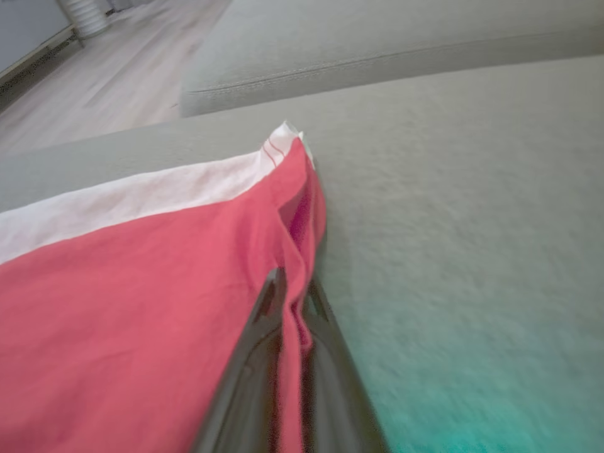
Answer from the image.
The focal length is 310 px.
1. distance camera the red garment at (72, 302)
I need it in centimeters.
Depth: 11.4 cm.
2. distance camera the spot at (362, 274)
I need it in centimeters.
Depth: 10.7 cm.
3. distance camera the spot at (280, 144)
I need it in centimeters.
Depth: 15.1 cm.
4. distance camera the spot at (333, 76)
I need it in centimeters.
Depth: 36.1 cm.
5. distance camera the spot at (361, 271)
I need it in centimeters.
Depth: 10.8 cm.
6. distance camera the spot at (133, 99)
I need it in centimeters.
Depth: 135.1 cm.
